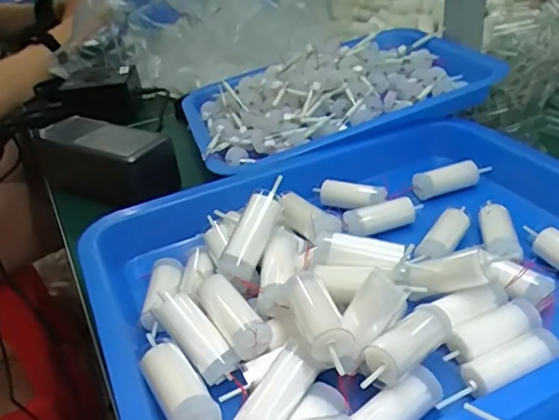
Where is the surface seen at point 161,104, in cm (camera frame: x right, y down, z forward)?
(-14.7, -13.2, 67.9)

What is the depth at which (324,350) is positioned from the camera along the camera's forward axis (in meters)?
0.240

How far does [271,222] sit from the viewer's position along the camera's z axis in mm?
316

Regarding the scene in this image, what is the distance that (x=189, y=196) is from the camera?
0.405 m

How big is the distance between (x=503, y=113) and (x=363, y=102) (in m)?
0.141

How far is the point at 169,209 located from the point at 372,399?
0.703ft

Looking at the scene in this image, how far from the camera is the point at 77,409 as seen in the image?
1.059m

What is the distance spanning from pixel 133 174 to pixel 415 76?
28.9 centimetres

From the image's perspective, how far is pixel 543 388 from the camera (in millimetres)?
234

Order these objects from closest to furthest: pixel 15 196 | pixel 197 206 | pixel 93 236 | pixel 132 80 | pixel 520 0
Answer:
pixel 93 236
pixel 197 206
pixel 132 80
pixel 520 0
pixel 15 196

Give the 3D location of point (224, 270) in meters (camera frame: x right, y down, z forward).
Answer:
(-0.031, 0.034, 0.305)

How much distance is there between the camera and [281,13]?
0.711 meters

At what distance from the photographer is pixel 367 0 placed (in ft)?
3.120

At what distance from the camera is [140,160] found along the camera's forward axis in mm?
444

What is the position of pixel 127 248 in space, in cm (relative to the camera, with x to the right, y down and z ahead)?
(-10.8, 2.8, 38.5)

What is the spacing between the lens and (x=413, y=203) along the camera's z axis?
0.387m

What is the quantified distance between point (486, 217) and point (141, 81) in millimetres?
455

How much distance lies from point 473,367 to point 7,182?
0.889 meters

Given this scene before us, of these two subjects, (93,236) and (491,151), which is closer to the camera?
(93,236)

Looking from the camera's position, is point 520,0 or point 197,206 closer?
point 197,206

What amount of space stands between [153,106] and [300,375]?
0.502 m

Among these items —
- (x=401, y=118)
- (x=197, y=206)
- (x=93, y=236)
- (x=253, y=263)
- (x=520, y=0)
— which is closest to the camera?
(x=253, y=263)

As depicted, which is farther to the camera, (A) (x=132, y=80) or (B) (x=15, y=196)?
(B) (x=15, y=196)
